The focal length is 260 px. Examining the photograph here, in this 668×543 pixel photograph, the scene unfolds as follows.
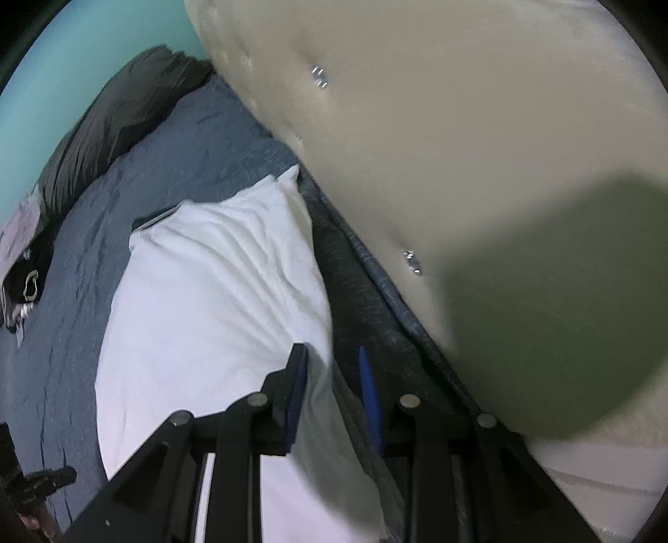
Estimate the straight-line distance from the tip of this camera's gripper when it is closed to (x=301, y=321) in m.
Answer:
0.023

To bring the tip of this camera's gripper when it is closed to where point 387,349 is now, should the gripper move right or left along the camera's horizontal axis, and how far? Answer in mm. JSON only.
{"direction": "right", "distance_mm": 42}

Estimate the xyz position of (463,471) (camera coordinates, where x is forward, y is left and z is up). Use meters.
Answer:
(0.057, -0.043, -0.060)

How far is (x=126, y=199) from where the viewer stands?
413 mm

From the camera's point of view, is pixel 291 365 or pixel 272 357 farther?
pixel 272 357

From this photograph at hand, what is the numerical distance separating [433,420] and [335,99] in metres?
0.164

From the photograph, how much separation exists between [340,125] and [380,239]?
0.090m

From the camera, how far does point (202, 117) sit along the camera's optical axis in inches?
17.74

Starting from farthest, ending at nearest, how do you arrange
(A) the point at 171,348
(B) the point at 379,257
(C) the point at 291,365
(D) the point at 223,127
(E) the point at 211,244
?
(D) the point at 223,127, (B) the point at 379,257, (E) the point at 211,244, (A) the point at 171,348, (C) the point at 291,365

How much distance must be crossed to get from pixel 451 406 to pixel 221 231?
0.221 metres

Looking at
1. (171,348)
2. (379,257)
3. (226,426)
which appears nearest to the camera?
(226,426)

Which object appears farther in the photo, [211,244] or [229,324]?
[211,244]

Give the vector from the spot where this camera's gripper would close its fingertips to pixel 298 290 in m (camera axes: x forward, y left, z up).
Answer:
(0.012, 0.019, 0.033)

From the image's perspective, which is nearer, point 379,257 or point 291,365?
point 291,365

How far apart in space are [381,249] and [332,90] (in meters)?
0.124

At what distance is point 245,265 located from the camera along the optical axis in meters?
0.157

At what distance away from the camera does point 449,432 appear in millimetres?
66

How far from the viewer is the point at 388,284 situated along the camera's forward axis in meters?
0.214

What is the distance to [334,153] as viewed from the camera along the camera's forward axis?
17.7cm

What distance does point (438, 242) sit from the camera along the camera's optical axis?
117mm

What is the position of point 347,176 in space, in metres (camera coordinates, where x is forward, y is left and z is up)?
(0.177, -0.013, 0.080)

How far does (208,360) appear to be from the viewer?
0.452 ft

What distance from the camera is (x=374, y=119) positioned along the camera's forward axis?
0.338ft

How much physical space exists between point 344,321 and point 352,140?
0.438 ft

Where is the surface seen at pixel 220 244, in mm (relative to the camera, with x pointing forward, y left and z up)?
(172, 80, 29)

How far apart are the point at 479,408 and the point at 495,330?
0.319 feet

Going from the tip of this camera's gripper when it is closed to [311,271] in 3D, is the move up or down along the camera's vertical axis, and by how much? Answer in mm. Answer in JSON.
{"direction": "up", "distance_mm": 44}
